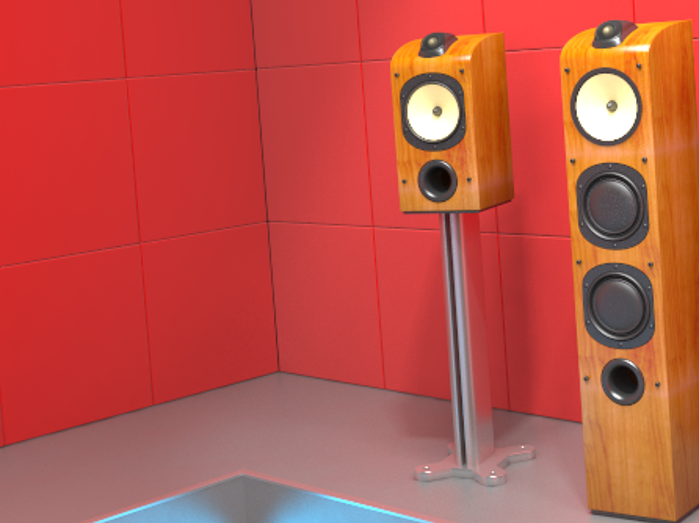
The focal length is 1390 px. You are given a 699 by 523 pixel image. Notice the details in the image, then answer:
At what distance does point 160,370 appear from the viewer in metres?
4.32

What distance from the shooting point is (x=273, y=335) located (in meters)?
4.62

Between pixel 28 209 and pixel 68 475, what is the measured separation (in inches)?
31.2

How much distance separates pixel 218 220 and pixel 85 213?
49 centimetres

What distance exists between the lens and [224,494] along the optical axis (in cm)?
350

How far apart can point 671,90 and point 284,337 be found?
205 cm

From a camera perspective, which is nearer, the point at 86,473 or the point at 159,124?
the point at 86,473

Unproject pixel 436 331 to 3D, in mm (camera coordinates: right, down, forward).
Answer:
(255, 202, 4073)

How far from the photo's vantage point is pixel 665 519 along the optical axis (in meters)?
2.90

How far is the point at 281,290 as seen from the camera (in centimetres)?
457

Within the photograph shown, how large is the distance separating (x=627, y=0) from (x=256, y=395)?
172 cm

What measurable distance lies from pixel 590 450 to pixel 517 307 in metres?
0.89

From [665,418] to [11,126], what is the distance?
2041 millimetres

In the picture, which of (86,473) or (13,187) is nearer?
(86,473)

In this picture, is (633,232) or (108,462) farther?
(108,462)

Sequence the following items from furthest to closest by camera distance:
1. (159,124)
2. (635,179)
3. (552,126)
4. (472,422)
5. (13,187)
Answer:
1. (159,124)
2. (13,187)
3. (552,126)
4. (472,422)
5. (635,179)

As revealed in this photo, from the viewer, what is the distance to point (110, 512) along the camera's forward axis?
330cm

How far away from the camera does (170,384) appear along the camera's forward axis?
171 inches

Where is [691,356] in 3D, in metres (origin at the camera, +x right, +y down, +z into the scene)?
(0.73, 0.20, 2.94)

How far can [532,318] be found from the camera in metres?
3.79

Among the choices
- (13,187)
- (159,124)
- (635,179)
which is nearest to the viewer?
(635,179)

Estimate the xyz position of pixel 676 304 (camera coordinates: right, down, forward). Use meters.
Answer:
(0.68, 0.09, 2.88)

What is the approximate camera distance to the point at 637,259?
2.84 metres
